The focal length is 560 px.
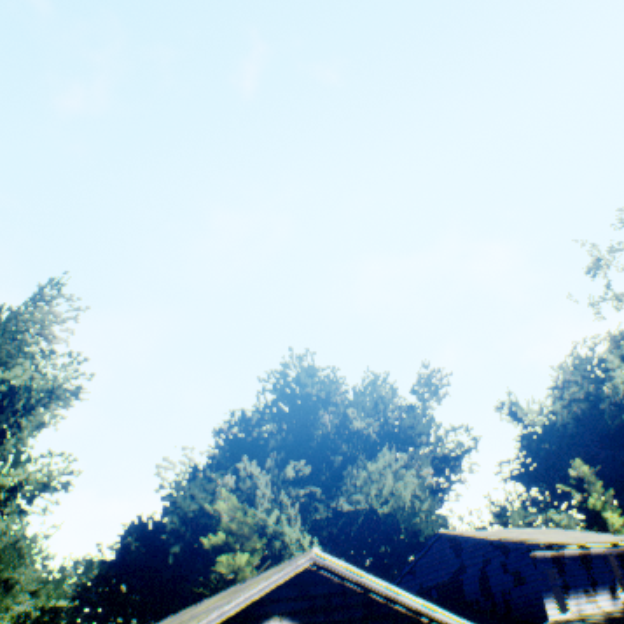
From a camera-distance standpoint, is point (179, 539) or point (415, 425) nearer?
point (179, 539)

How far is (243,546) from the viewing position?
3889 centimetres

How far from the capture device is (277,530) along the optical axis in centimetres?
4212

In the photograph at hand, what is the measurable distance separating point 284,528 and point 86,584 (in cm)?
1916

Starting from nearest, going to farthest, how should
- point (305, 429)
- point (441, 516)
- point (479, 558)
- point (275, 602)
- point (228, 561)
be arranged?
point (275, 602), point (479, 558), point (228, 561), point (441, 516), point (305, 429)

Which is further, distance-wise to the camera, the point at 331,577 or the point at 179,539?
the point at 179,539

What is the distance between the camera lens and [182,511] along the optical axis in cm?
4330

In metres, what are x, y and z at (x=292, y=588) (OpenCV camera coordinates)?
(-0.26, 5.55, 12.76)

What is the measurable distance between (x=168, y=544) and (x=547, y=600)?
28720mm

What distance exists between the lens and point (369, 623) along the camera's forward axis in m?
13.4

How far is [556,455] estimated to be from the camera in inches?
3061

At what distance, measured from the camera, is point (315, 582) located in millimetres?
13095

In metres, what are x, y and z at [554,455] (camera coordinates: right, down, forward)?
(33.61, 18.96, 77.26)

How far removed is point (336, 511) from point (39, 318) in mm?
28221

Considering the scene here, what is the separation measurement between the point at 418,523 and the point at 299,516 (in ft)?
28.7

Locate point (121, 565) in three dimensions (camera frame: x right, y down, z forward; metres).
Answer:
(-13.90, 18.53, 47.86)

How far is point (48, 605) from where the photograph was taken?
7597 centimetres

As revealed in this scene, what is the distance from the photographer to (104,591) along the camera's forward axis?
4979 centimetres

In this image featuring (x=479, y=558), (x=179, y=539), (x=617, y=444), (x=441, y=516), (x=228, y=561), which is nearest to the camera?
(x=479, y=558)

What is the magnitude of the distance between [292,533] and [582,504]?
108 feet

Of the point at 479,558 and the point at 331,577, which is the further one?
the point at 479,558

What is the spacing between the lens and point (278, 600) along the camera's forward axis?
41.0 feet

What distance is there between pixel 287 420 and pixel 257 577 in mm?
40983
